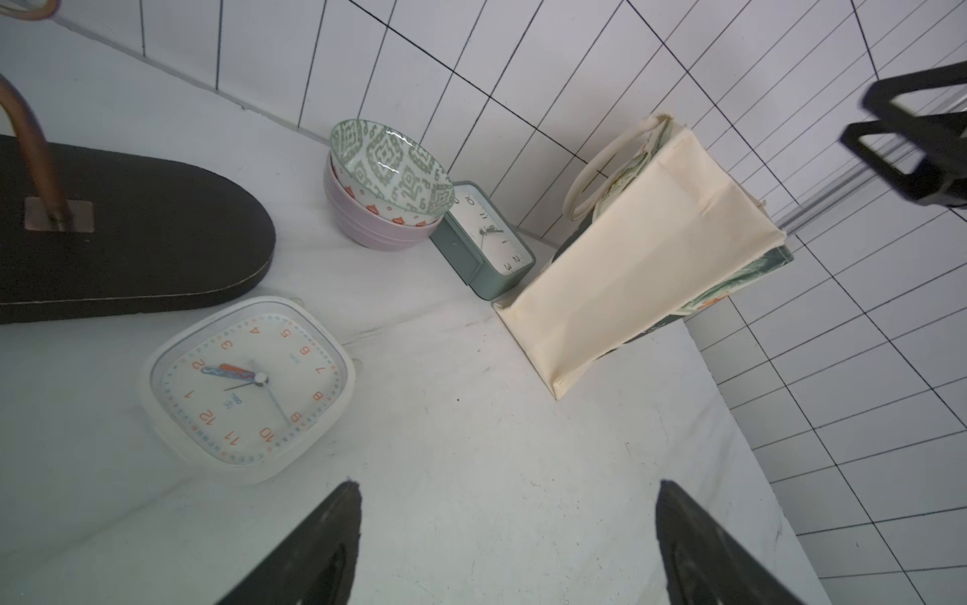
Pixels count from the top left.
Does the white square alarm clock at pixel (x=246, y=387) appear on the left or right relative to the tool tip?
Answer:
left
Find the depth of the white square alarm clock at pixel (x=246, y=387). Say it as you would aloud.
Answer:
twenty centimetres
